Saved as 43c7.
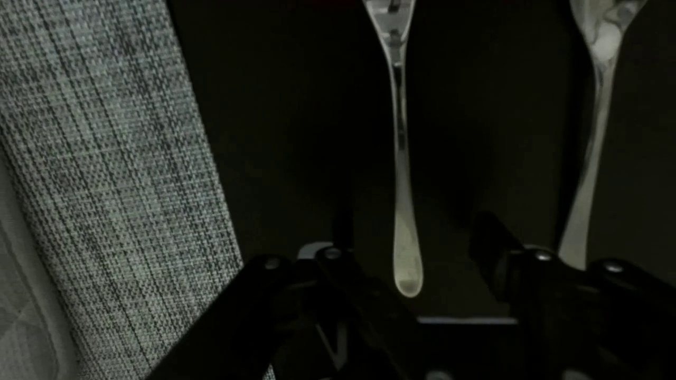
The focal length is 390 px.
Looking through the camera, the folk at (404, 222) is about 175 mm away.
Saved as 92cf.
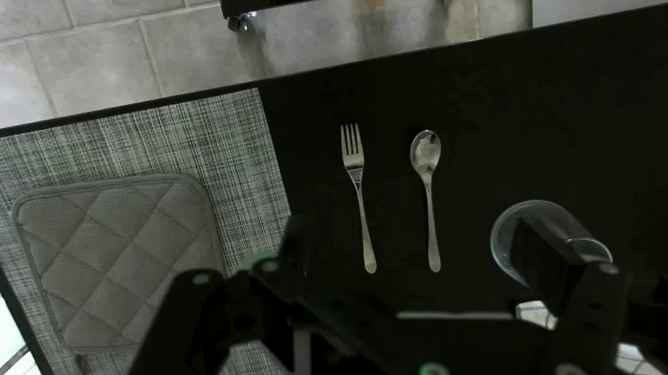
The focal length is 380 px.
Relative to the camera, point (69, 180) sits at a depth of 408 mm.
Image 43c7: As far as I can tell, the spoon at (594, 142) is 155 mm from the camera.
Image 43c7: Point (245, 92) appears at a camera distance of 154 mm.
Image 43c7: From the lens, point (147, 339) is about 204 mm away.
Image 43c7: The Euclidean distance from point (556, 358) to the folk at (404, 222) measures 104 mm.
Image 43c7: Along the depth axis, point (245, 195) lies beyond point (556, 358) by 98 mm.
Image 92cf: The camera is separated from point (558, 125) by 414 mm.
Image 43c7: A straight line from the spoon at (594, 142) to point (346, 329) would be 126 mm long.
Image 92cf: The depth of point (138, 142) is 399 mm.
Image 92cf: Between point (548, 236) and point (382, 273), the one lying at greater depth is point (382, 273).
